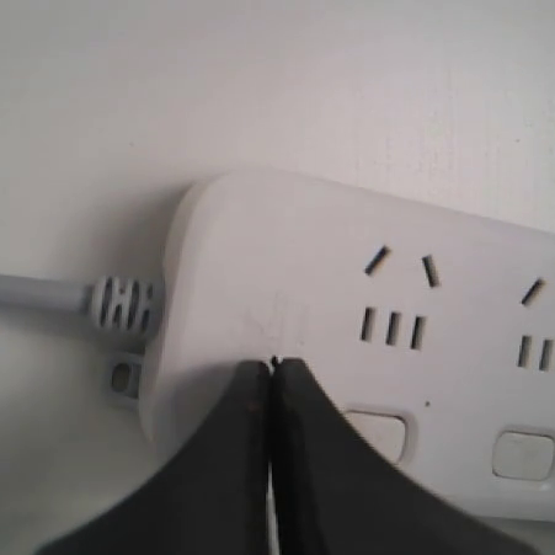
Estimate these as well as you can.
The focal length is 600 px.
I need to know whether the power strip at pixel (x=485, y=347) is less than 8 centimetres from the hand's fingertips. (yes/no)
yes

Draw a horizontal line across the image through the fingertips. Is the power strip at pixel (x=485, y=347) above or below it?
above

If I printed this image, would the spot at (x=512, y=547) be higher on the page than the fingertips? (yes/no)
no

